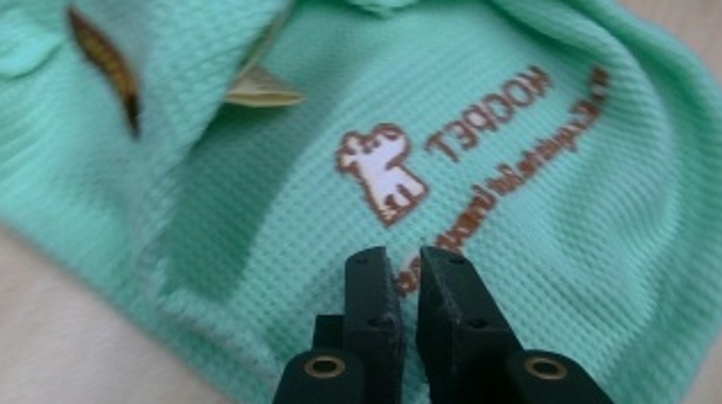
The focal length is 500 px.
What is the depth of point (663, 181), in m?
0.11
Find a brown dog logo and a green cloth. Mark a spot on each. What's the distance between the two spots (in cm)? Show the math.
Brown dog logo: pixel (373, 154), depth ≈ 10.7 cm
Green cloth: pixel (510, 131), depth ≈ 11.6 cm
Gap in the image plane ≈ 3.3 cm
Depth gap = 11.6 - 10.7 = 0.9 cm
Total distance = √(gap in the image plane² + depth gap²) = √(3.3² + 0.9²) = 3.4 cm
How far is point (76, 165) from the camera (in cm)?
9.7
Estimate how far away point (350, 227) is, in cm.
10.0
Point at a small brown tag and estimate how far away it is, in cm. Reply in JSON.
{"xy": [99, 51], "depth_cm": 9.9}
